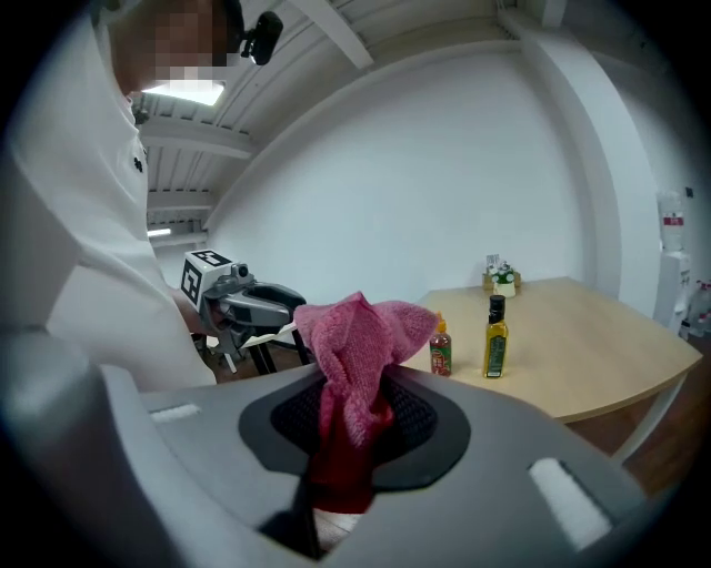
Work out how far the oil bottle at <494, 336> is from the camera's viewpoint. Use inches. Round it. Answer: 12
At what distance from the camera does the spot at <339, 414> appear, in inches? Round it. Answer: 3
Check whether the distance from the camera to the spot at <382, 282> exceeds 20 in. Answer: Yes.
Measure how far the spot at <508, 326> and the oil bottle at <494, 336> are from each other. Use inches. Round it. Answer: 12
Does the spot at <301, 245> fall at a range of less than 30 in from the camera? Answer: No.
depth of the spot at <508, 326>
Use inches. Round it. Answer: 19
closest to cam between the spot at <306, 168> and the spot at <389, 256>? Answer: spot at <389, 256>
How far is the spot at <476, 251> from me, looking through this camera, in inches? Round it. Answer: 37
